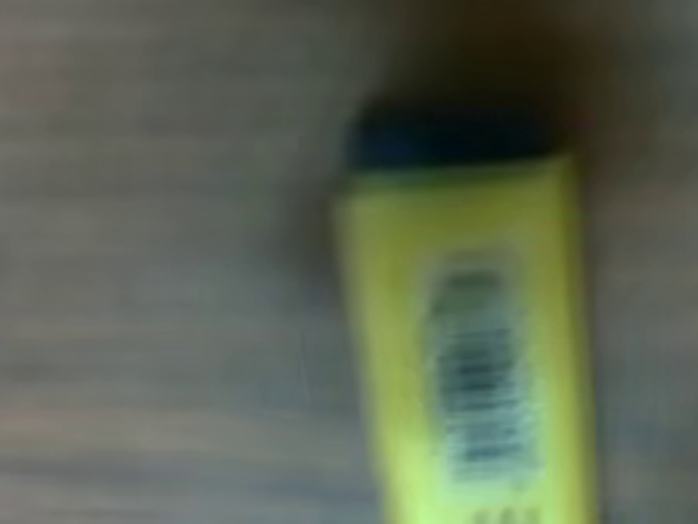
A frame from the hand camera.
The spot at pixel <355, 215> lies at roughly 0.106 m from the camera.
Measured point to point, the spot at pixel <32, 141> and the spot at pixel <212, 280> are 0.027 m apart.
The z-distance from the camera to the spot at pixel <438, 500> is 0.111 m.
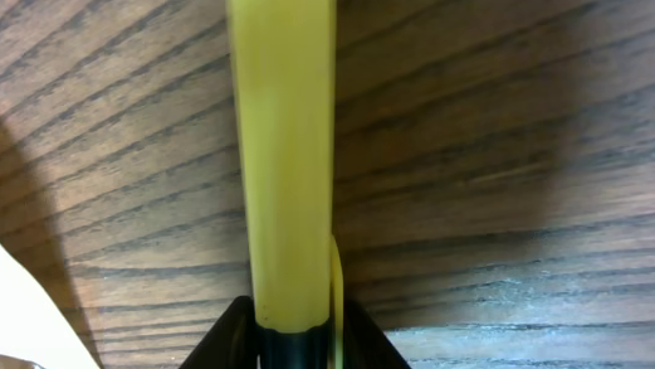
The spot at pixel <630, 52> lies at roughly 0.066 m from the camera.
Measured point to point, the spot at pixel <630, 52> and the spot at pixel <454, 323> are 0.061 m apart.
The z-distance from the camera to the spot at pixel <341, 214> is 0.088 m.
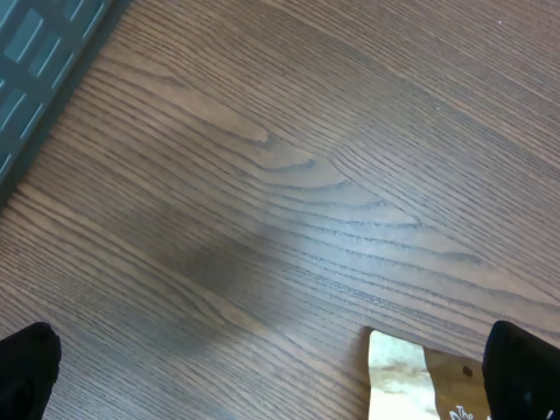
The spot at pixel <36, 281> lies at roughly 0.263 m from the camera.
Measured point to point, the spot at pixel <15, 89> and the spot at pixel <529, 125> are 0.357 m apart.
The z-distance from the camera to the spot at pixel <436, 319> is 0.288 m.
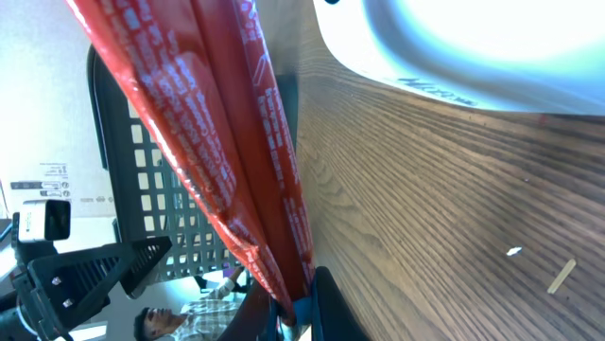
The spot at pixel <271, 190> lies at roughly 0.073 m from the camera.
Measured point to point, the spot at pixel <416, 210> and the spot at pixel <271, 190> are 0.108 m apart.
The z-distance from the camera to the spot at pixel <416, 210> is 0.156 m.
